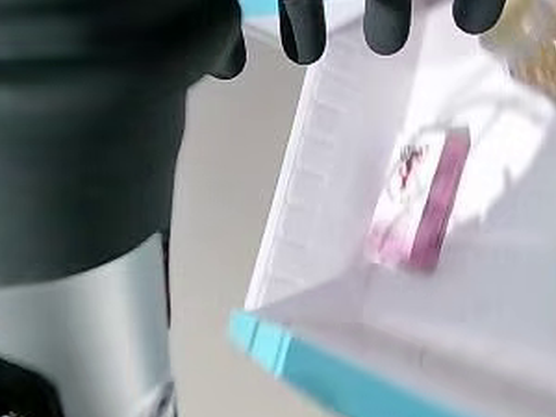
Q: Would you say the point at 419,228 is behind the point at 151,106, depth-wise, from the camera's view? Return JSON.
A: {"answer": true}
Q: Find the real distance, not the image one, between the point at 419,228 and the point at 466,245. I need it in centimetres. Return JSON.
A: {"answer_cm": 3.7}
Q: By what amount is the point at 519,43 deeper than the point at 10,343 (centimetres)? Return JSON.
A: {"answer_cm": 20.7}
